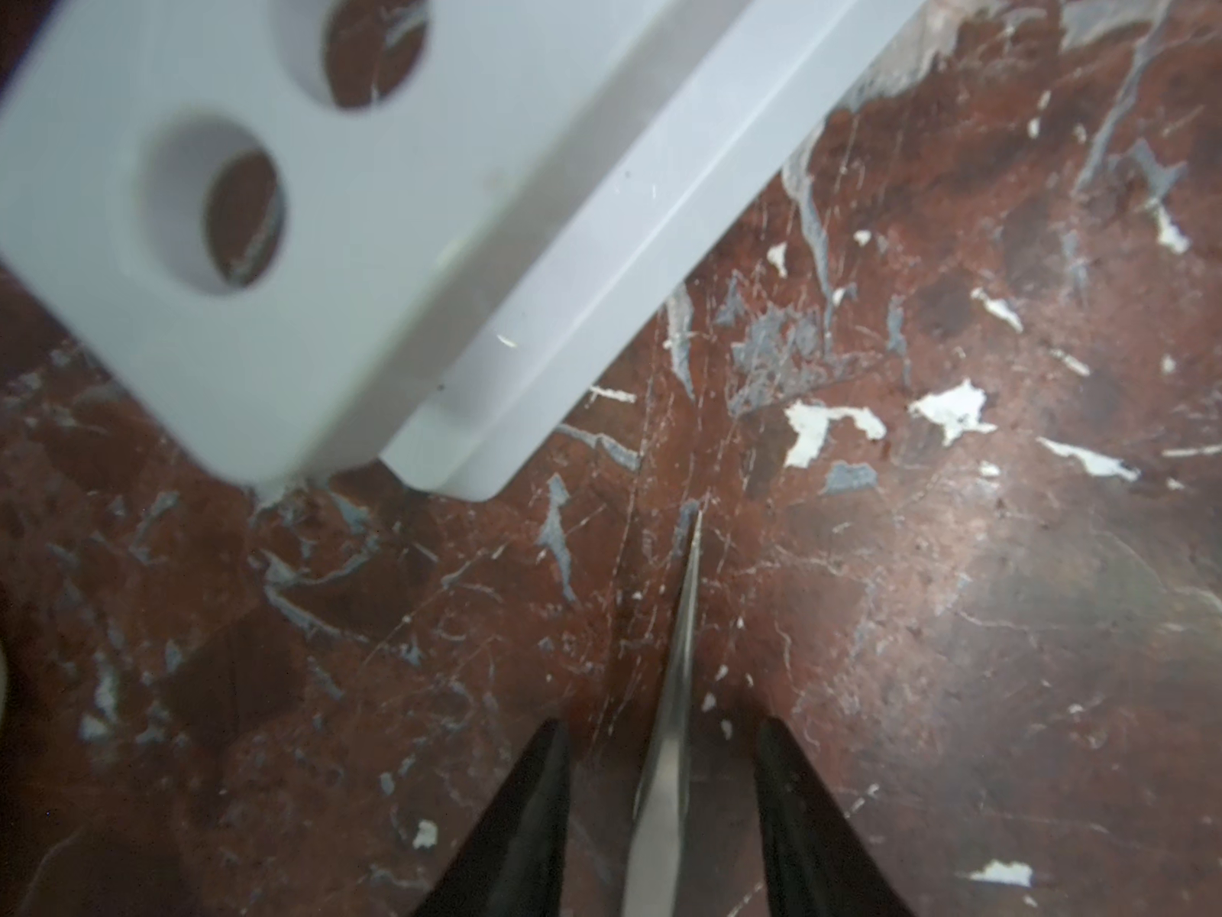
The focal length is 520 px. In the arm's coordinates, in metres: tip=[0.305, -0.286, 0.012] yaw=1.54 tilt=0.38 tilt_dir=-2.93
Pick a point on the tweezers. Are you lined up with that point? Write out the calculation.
Tweezers: at (686, 610)
Where the gripper would land: (663, 738)
Offset right in the picture ≈ 0.005 m
Offset up in the picture ≈ 0.024 m
Picture right, in the arm's axes = (cos(yaw), sin(yaw)) = (cos(1.54), sin(1.54)) = (0.031, 1.000)
Picture up, in the arm's axes = (-sin(yaw), cos(yaw)) = (-1.000, 0.031)
Move = offset right × picture right + offset up × picture up = 0.005 × (0.031, 1.000) + 0.024 × (-1.000, 0.031) = (-0.024, 0.006) m
Goal = tip + move = (0.305, -0.286) + (-0.024, 0.006) = (0.281, -0.280) m
Length of the move = √((-0.024)² + 0.006²) = 0.025 m
Lined up (within 0.02 m)? 0.025 ≥ 0.02, so no
